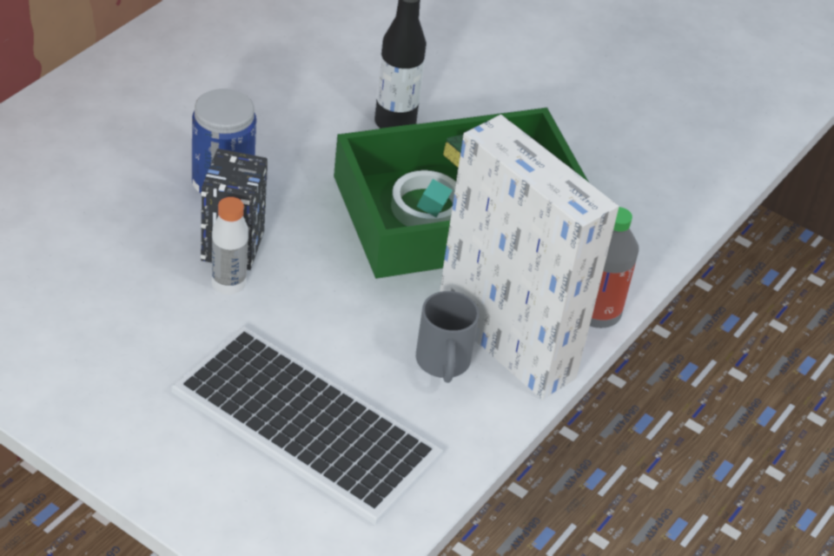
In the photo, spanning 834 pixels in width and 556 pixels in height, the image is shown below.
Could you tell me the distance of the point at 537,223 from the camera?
191.0 cm

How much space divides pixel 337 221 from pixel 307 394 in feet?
1.057

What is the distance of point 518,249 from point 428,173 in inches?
14.13

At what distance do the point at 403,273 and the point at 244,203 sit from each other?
23.4cm

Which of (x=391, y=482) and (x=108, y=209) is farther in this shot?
(x=108, y=209)

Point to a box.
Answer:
(526,253)

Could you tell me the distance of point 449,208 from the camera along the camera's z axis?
2.277 meters

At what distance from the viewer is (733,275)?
3.338 metres

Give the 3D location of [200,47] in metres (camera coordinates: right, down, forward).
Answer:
(-0.315, -0.336, 2.474)

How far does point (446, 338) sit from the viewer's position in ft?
6.609

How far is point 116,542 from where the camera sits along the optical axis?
9.027ft

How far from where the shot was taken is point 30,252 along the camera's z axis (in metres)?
2.146

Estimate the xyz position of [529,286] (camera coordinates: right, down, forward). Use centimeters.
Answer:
(13.1, 1.0, 197.3)

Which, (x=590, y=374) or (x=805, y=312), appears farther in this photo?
(x=805, y=312)

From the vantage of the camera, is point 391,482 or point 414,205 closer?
point 391,482

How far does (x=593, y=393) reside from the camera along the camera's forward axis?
10.109 ft

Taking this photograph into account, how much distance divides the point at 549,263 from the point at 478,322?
0.636 ft

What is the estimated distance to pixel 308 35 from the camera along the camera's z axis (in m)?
2.520
